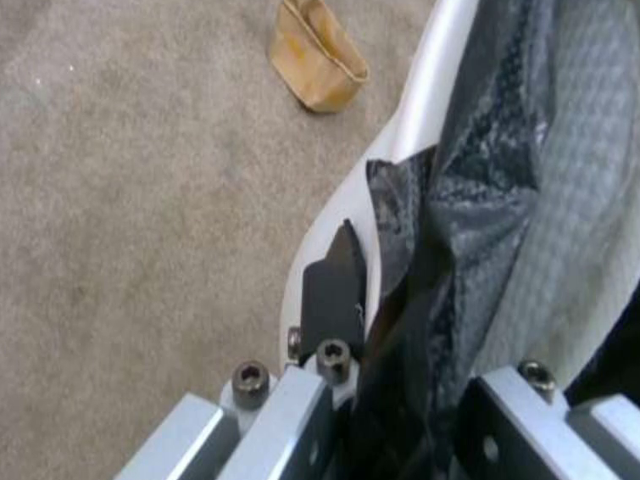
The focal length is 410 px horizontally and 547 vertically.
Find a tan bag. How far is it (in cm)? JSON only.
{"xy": [314, 54], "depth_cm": 68.3}
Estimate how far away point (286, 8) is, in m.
0.671
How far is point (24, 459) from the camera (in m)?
0.343
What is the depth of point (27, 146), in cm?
45.6
